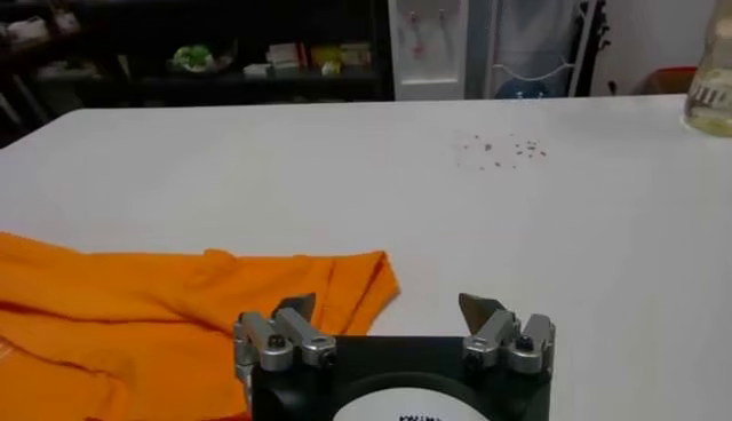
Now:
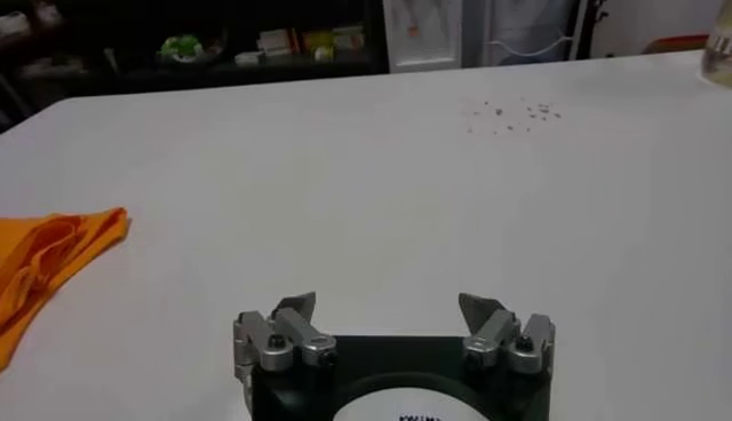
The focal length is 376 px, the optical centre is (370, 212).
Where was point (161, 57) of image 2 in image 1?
[172, 66]
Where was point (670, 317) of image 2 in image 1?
[629, 361]
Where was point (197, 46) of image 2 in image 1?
[208, 56]
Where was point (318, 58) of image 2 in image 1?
[325, 73]
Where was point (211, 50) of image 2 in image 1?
[221, 61]
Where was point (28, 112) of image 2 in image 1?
[40, 115]
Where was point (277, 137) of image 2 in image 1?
[276, 161]
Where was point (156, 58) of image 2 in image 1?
[167, 66]
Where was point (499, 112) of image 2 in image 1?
[488, 147]
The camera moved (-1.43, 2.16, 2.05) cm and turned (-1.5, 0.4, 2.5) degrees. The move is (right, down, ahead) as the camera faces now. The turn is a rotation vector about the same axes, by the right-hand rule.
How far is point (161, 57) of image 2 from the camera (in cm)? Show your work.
Same point in image 1: (172, 66)
Lens distortion: small
Corrected for the turn = (172, 66) rotated by (1.5, -0.4, -2.5) degrees = (160, 63)
Parallax in y = 63 - 57 = 6 px, too small to triangulate
Depth by eye ≈ 185.0 cm
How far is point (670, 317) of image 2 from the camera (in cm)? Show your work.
Same point in image 1: (629, 361)
Lens distortion: small
Corrected for the turn = (629, 361) rotated by (1.5, -0.4, -2.5) degrees = (629, 338)
Parallax in x = 629 - 670 = -41 px
Pixels from centre = 629 - 370 = 259 px
Depth = (focal length · move right - pixels from centre · move ahead) / parallax = (376 · (-1.43) - 259 · 2.05) / (-41) = (-537.68 - 530.95) / (-41) = -1068.63 / (-41) = 26.1 cm
